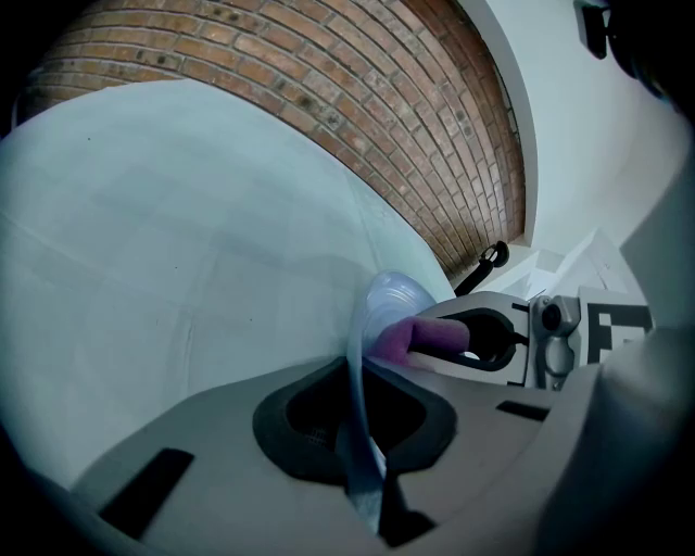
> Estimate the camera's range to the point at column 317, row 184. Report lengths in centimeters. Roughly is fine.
About 26 cm.
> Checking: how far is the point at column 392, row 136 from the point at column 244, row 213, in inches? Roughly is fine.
About 22 in.
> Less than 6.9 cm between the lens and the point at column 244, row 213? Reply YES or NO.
NO.
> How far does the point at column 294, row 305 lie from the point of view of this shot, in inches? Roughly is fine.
About 5 in.
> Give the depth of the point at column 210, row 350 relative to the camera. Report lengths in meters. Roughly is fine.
About 0.07 m.
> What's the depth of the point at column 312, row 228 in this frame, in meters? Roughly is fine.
About 0.18 m.
